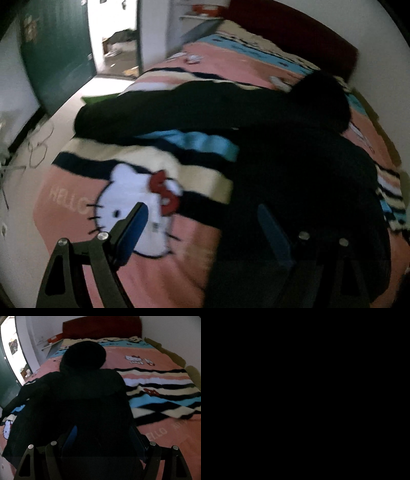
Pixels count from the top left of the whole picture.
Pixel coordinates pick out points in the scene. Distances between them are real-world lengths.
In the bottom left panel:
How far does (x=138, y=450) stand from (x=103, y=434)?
4.90 inches

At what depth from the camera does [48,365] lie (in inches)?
29.14

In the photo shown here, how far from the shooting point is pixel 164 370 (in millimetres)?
473

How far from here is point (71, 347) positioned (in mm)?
472

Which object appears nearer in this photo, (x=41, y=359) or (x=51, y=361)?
(x=51, y=361)

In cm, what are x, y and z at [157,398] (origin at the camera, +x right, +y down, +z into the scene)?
(20.8, 0.0, 26.9)

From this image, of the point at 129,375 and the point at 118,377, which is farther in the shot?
the point at 129,375

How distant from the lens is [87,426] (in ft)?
0.693

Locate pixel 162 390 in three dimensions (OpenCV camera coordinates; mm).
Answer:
(302, -41, 342)

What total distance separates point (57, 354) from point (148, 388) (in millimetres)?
1230

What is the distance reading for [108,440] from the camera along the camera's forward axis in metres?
0.172

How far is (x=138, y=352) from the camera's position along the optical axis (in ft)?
2.466

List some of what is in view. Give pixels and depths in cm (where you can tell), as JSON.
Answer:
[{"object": "large black hooded garment", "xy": [80, 399], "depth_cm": 30.6}, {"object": "dark red headboard", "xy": [101, 327]}, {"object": "low shelf", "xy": [51, 344], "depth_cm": 107.6}, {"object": "striped blanket", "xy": [164, 391], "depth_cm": 33.7}, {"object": "pink cartoon-cat bed cover", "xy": [171, 440], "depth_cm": 16.0}]

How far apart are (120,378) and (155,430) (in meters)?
0.233

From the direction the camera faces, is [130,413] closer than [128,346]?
Yes

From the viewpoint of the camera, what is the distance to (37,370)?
0.739 m

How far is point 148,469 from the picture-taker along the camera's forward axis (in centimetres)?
3.8

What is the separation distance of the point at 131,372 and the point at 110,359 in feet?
0.846
